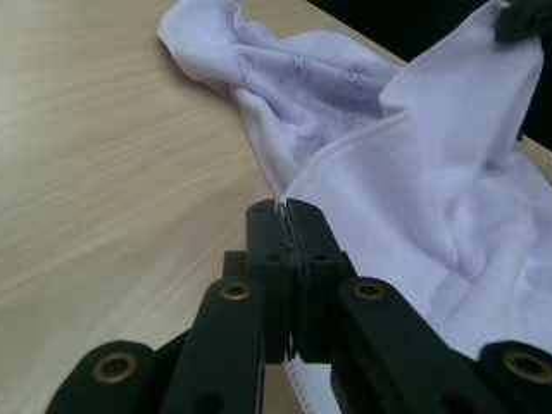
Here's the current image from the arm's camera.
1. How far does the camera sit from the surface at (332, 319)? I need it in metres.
0.079
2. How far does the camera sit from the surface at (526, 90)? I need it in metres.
0.289
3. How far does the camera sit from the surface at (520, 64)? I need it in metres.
0.280
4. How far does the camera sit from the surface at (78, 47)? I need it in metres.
0.275
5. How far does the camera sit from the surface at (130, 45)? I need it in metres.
0.305
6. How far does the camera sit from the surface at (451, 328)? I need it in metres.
0.214
